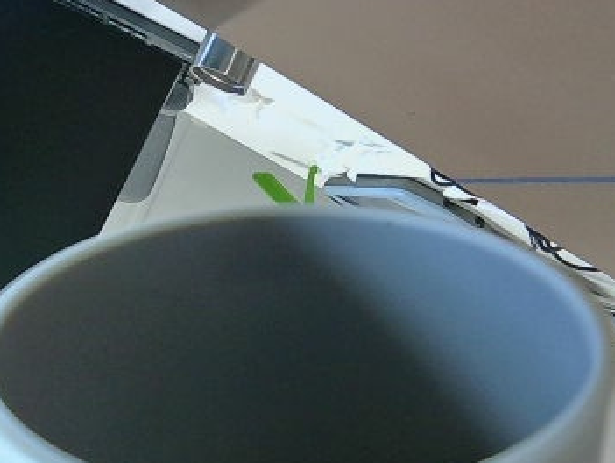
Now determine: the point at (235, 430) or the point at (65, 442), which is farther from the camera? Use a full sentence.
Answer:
Seen from the camera, of the point at (235, 430) and the point at (65, 442) the further one is the point at (235, 430).
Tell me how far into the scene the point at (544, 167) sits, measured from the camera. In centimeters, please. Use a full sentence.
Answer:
In camera coordinates, the point at (544, 167) has a depth of 68.0 centimetres.
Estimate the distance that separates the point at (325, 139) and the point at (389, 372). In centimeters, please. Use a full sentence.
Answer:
The 3D distance between the point at (325, 139) and the point at (389, 372) comes to 106.6 centimetres.
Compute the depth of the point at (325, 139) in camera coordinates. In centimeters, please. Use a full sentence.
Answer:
The distance between the camera and the point at (325, 139) comes out to 120.5 centimetres.
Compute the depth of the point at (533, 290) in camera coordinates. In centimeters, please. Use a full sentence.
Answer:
The camera sees the point at (533, 290) at a depth of 13.7 centimetres.
